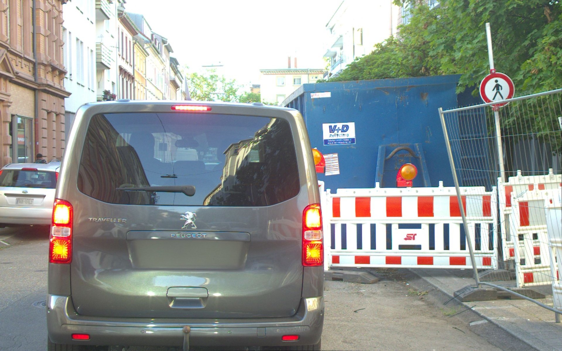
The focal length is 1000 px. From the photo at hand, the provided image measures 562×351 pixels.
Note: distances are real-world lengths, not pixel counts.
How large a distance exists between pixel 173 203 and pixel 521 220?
5060mm

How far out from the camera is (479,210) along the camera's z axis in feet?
39.2

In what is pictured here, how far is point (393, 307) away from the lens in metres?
10.5

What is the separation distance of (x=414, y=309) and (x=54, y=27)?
28.2 metres

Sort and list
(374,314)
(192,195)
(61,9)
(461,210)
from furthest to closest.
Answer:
(61,9)
(461,210)
(374,314)
(192,195)

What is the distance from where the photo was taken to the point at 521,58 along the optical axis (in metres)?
13.7

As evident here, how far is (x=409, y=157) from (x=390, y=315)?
13.9 feet

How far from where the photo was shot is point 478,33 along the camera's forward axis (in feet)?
43.0

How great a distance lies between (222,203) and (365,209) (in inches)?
253

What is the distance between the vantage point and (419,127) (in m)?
13.9

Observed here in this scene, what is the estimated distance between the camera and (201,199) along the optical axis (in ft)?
20.9

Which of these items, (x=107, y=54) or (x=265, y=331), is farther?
(x=107, y=54)

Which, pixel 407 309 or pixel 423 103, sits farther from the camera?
pixel 423 103

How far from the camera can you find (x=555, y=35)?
11513 mm

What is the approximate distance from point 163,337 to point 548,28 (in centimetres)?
819

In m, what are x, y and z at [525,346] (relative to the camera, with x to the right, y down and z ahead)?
(1.97, 1.39, 8.01)

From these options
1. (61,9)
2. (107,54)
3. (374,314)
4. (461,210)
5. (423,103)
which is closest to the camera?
(374,314)

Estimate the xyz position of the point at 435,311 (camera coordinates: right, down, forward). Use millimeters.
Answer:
(1607, 1429, 10293)

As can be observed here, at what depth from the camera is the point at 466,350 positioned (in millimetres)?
8165

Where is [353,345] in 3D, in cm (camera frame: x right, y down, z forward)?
(61, 143, 828)

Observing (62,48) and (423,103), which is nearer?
(423,103)

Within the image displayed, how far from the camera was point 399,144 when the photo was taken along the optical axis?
13862 mm

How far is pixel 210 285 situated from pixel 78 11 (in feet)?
126
